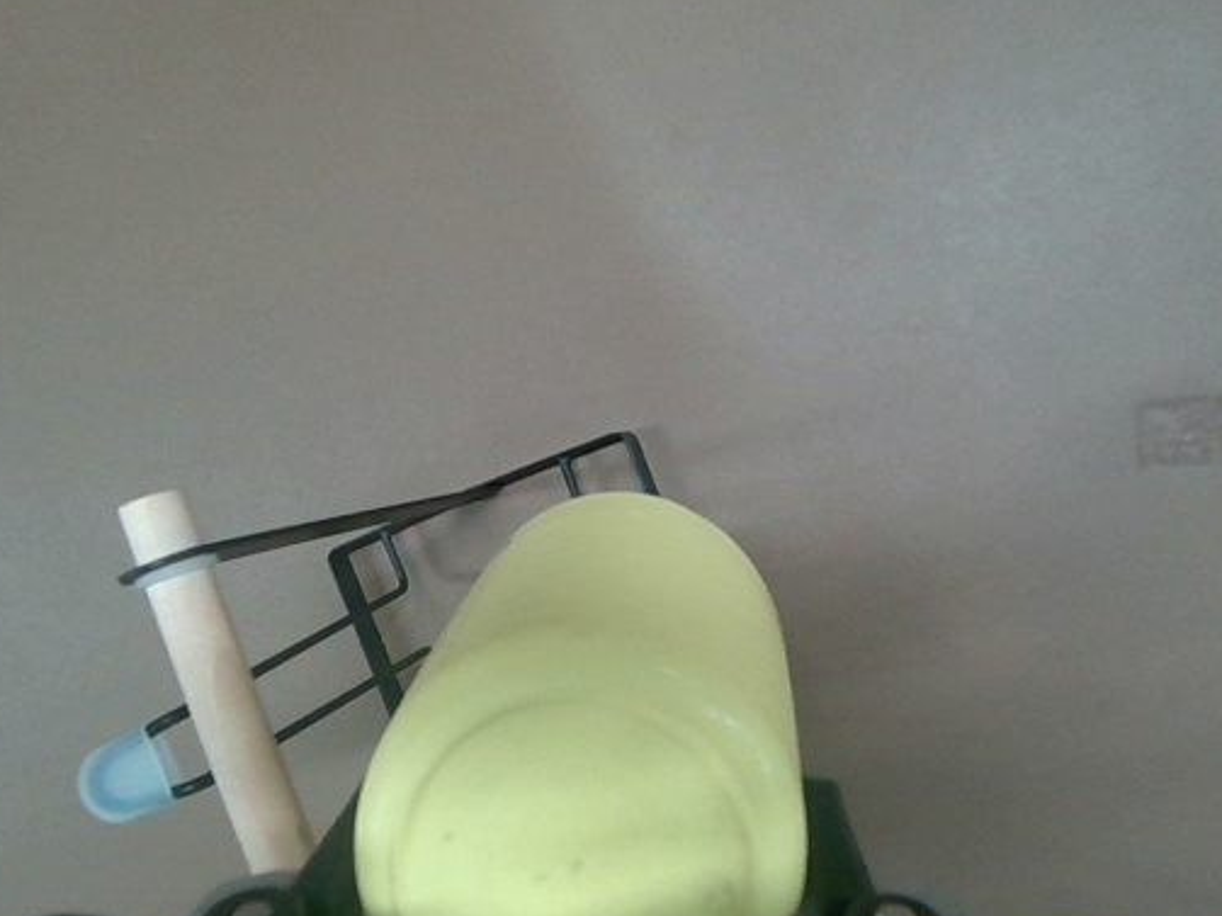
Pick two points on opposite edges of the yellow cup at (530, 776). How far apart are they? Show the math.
Physical span ≈ 5.5 cm
Endpoints: (368, 776), (798, 776)
Span in pixels = 798 - 368 = 430 px
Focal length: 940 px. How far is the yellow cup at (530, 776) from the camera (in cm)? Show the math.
Depth = focal length × physical span / span in pixels = 940 × 5.5 / 430 = 12.0 cm
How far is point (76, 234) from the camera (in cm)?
39.7
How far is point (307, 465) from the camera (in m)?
0.382
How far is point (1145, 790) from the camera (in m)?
0.324
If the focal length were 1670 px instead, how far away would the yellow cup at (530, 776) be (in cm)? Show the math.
Depth = focal length × physical span / span in pixels = 1670 × 5.5 / 430 = 21.4 cm
